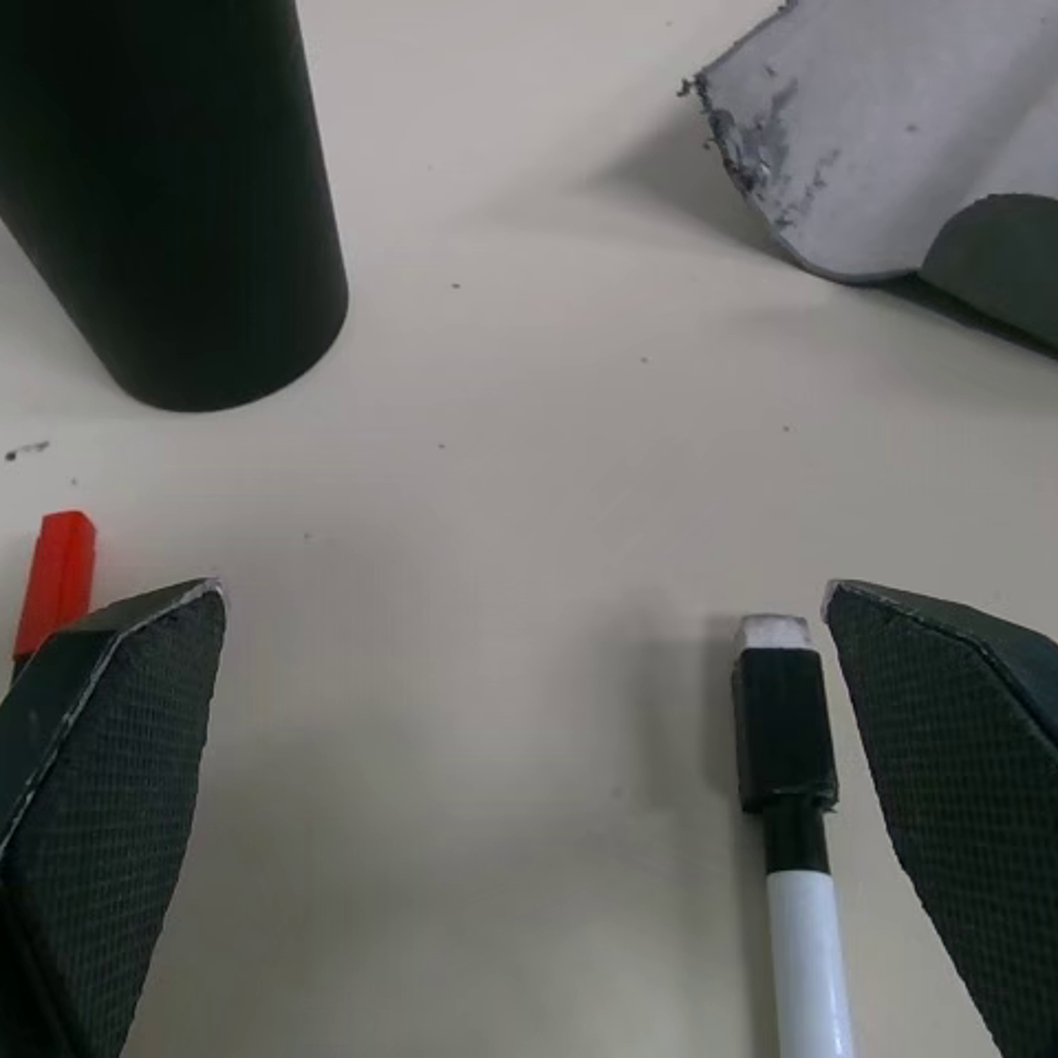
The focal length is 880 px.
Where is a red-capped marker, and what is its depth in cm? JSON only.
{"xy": [56, 580], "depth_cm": 16.1}
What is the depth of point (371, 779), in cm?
13.7
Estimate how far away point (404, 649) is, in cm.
15.2
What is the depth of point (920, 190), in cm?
20.8
